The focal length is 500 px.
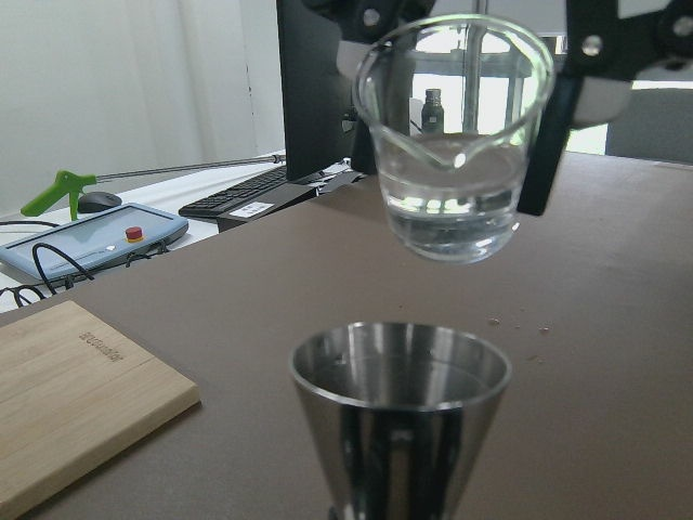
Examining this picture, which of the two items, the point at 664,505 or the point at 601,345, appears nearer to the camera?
the point at 664,505

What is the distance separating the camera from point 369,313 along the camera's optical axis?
1.749 ft

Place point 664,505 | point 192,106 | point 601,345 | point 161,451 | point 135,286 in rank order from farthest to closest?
point 192,106, point 135,286, point 601,345, point 161,451, point 664,505

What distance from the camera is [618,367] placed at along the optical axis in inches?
17.07

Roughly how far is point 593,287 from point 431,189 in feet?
1.65

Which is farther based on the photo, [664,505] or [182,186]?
[182,186]

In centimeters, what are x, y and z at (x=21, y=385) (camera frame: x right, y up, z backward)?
(-27.3, -10.2, -41.9)

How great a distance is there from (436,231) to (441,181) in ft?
0.05

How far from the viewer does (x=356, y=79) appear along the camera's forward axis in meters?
0.14

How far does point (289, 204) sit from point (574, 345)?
65.9 cm

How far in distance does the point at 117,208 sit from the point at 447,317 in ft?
2.86

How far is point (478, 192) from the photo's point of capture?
0.428ft

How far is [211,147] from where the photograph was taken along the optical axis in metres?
2.54

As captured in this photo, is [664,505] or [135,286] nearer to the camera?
[664,505]

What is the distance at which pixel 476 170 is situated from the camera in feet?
0.42

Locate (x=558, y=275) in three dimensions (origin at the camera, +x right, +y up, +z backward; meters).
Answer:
(0.248, -0.015, -0.591)

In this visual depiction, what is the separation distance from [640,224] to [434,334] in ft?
2.04

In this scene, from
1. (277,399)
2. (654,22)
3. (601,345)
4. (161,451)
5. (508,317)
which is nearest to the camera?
(654,22)

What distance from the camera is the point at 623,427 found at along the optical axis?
1.218 ft

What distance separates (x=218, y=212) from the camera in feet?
3.54

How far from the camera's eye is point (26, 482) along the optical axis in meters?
0.33

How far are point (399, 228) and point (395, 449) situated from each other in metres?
0.08

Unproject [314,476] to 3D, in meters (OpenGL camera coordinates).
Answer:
(-0.022, -0.145, -0.343)
